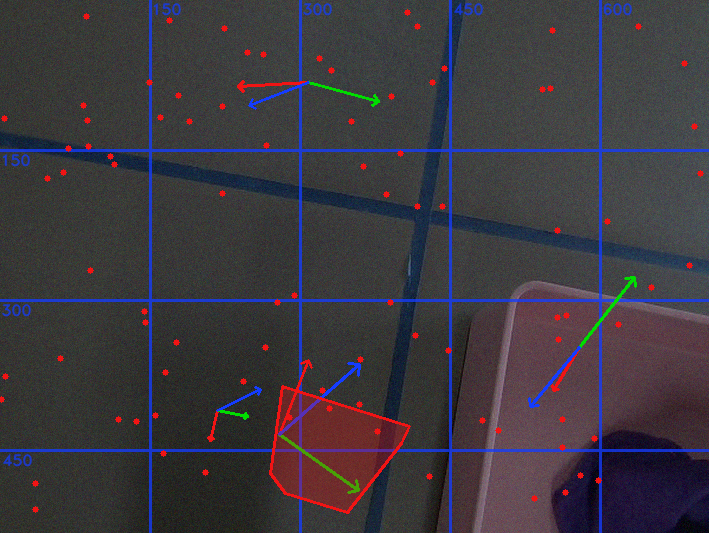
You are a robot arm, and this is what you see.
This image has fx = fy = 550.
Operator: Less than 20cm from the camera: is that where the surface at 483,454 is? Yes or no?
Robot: no
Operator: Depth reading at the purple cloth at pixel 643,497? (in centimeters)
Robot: 33.3cm
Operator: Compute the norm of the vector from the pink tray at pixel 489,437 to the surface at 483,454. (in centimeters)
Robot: 1.0cm
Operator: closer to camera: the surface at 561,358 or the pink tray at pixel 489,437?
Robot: the pink tray at pixel 489,437
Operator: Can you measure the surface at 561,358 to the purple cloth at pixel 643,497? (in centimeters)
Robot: 9.8cm
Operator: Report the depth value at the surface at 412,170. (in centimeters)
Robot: 39.4cm
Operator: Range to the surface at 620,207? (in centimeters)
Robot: 39.9cm
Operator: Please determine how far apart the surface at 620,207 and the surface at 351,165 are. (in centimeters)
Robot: 20.0cm
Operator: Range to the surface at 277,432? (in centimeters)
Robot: 36.8cm
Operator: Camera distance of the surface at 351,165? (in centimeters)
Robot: 39.2cm
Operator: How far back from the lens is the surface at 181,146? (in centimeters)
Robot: 38.8cm
